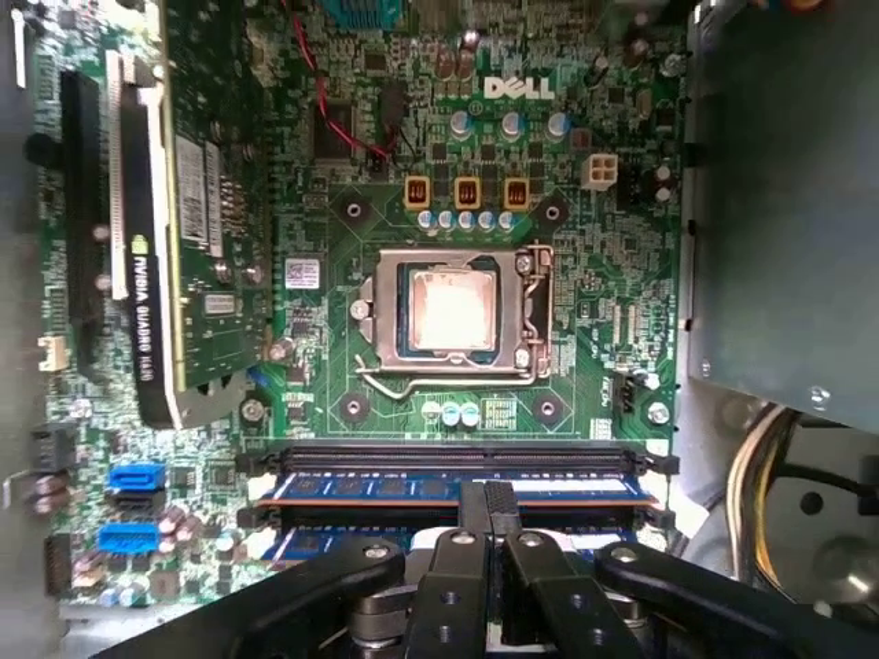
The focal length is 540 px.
Q: The small white connector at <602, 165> is fixed in place; which horizontal direction should the motherboard at <382, 223> be shifted to reach it?
A: right
Q: Is the small white connector wider than 30 millimeters across?
A: nope
